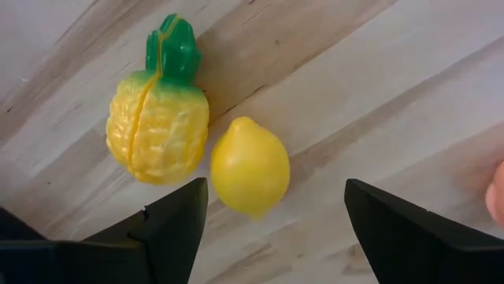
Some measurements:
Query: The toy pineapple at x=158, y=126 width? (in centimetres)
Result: 4.9
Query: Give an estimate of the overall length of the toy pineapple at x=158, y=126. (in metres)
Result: 0.091
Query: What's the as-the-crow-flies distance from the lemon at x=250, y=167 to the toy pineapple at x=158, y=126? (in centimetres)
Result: 5.2
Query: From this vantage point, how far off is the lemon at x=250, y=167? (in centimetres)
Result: 13.9
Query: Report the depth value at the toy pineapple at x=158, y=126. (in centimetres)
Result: 13.2
